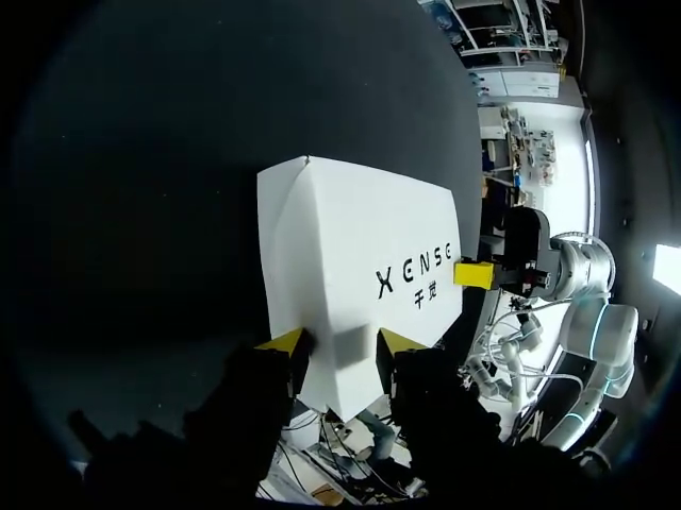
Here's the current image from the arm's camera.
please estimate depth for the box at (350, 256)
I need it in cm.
I'd estimate 9.8 cm.
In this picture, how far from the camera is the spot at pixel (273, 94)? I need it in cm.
11.6 cm.
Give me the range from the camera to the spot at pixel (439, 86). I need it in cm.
29.3 cm or so.
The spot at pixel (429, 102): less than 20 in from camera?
Yes
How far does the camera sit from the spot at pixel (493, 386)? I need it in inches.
Around 43.9 in.
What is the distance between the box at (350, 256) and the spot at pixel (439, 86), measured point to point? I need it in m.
I'd say 0.390 m.
